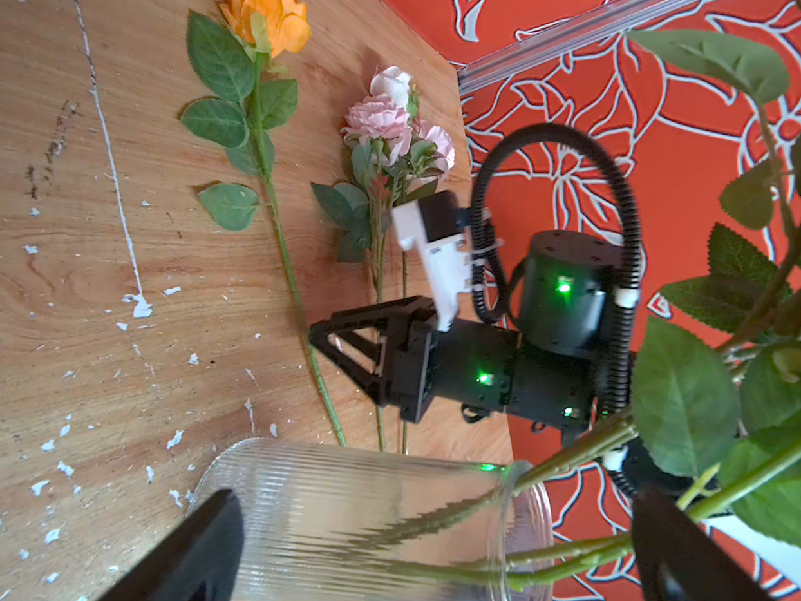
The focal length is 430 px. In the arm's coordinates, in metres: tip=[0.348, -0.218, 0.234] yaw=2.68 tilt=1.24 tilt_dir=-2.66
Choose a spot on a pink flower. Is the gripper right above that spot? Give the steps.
Pink flower: at (379, 119)
Spot straight below the gripper: (8, 488)
Error right in the image ≈ 0.180 m
Error up in the image ≈ 0.302 m
Image right, in the arm's axes = (cos(yaw), sin(yaw)) = (cos(2.68), sin(2.68)) = (-0.895, 0.445)
Image up, in the arm's axes = (-sin(yaw), cos(yaw)) = (-0.445, -0.895)
Move = error right × image right + error up × image up = 0.180 × (-0.895, 0.445) + 0.302 × (-0.445, -0.895) = (-0.295, -0.190) m
Target = tip + move = (0.348, -0.218) + (-0.295, -0.190) = (0.053, -0.408) m
Distance to move = √((-0.295)² + (-0.190)²) = 0.351 m
Lined up (within 0.02 m)? 0.351 ≥ 0.02, so no
